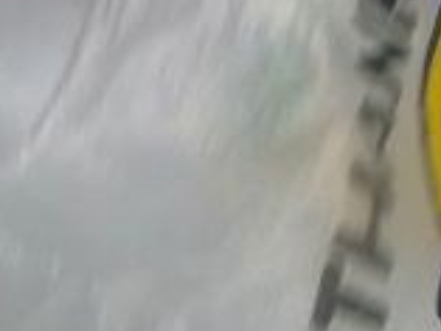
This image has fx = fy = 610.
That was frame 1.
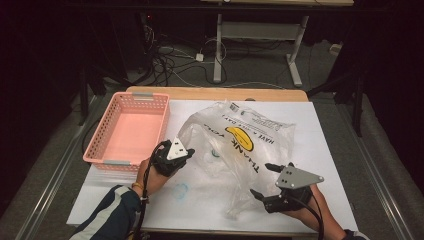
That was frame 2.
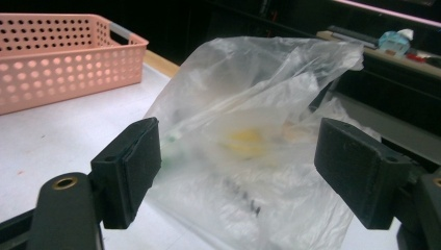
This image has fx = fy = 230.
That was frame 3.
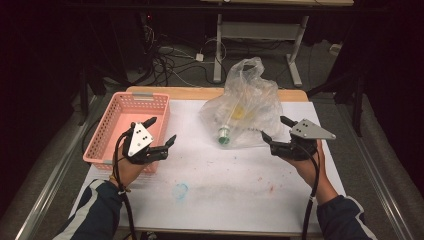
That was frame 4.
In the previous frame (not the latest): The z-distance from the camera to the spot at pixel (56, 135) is 30.1cm.
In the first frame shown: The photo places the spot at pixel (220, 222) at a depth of 24.4cm.
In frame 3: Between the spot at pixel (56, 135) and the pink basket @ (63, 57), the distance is 11.6cm.
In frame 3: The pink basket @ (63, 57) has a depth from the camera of 32.7cm.
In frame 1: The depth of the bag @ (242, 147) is 27.7cm.
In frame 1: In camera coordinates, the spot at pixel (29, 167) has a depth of 23.8cm.
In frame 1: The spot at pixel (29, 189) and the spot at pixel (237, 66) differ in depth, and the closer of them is the spot at pixel (29, 189).
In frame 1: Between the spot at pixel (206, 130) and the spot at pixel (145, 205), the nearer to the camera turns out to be the spot at pixel (145, 205).
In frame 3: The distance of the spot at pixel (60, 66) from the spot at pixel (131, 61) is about 11.8cm.
